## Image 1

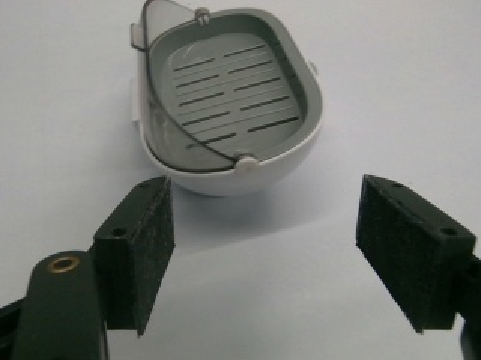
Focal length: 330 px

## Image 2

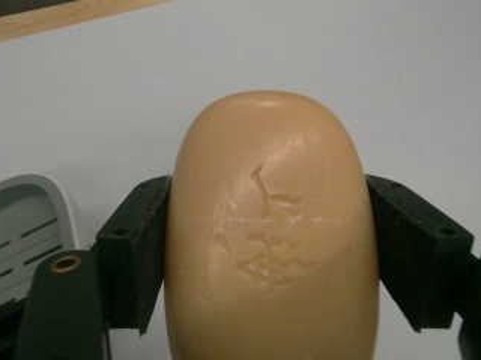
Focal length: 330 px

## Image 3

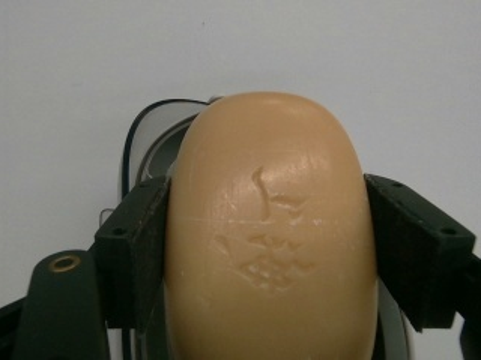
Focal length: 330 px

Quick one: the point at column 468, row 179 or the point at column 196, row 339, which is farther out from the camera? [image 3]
point at column 468, row 179
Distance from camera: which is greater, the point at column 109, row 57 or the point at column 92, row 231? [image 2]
point at column 109, row 57
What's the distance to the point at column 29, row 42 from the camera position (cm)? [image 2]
31.1
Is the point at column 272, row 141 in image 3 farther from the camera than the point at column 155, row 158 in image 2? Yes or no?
no
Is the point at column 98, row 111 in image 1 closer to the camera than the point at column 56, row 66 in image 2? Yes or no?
yes
